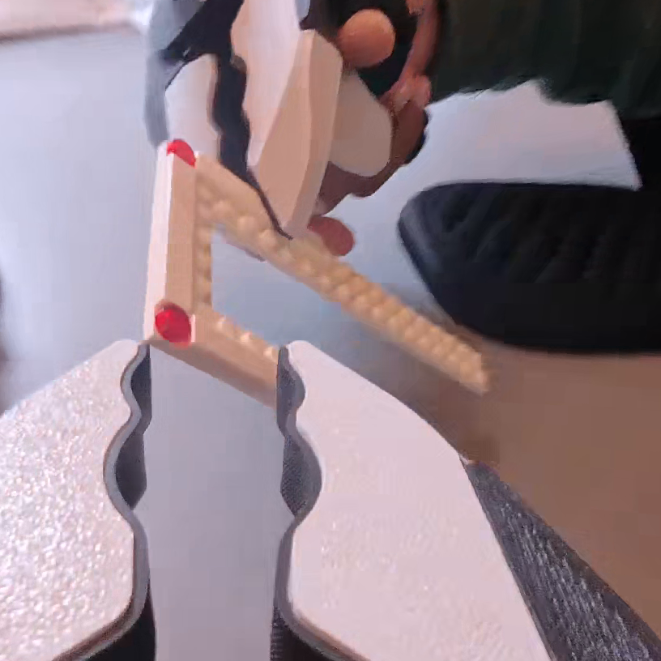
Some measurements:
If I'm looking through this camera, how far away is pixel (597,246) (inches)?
That's 14.7 inches.
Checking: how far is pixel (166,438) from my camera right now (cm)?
I'd say 23.5 centimetres.
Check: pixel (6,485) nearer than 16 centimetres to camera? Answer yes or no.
yes
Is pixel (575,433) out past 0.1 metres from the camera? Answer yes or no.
yes
